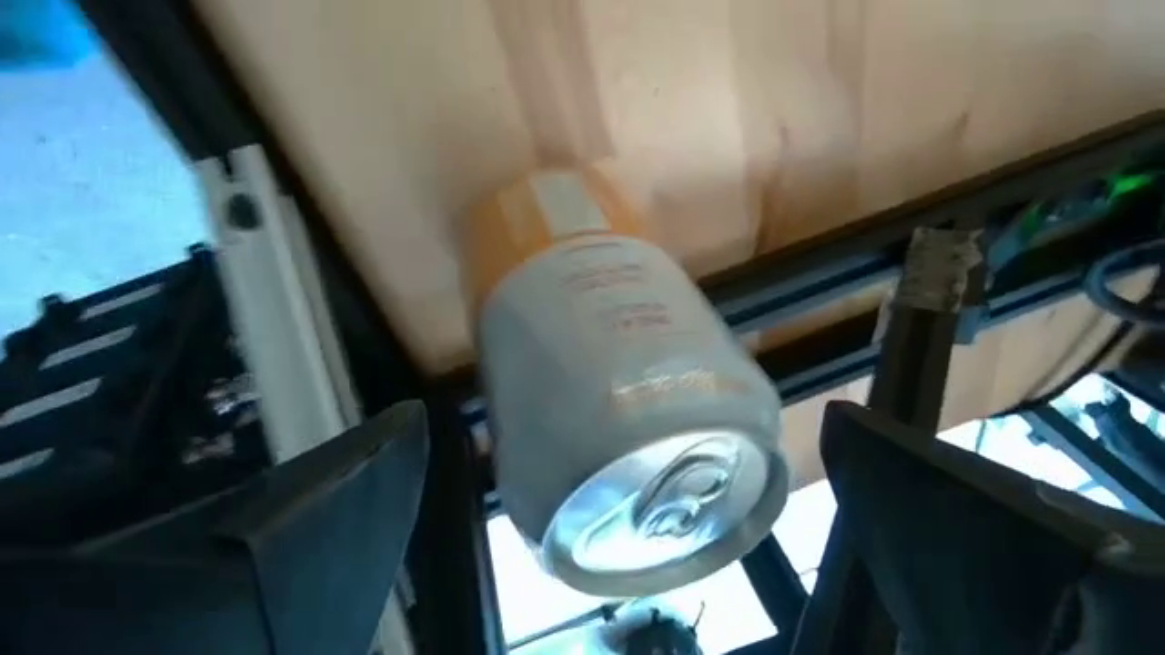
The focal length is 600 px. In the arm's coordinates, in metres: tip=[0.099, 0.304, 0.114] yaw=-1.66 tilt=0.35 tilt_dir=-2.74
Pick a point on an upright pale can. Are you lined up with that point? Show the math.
Upright pale can: at (627, 401)
Where the gripper would land: (577, 239)
Error right in the picture ~ 0.002 m
Error up in the picture ~ -0.011 m
Picture right, in the arm's axes = (cos(yaw), sin(yaw)) = (cos(-1.66), sin(-1.66)) = (-0.089, -0.996)
Picture up, in the arm's axes = (-sin(yaw), cos(yaw)) = (0.996, -0.089)
Move = error right * picture right + error up * picture up = 0.002 * (-0.089, -0.996) + (-0.011) * (0.996, -0.089) = (-0.011, -0.001) m
New position = tip + move = (0.099, 0.304) + (-0.011, -0.001) = (0.088, 0.303) m
Distance to move = sqrt((-0.011)**2 + (-0.001)**2) = 0.011 m
Lined up (within 0.02 m)? 0.011 < 0.02, so yes
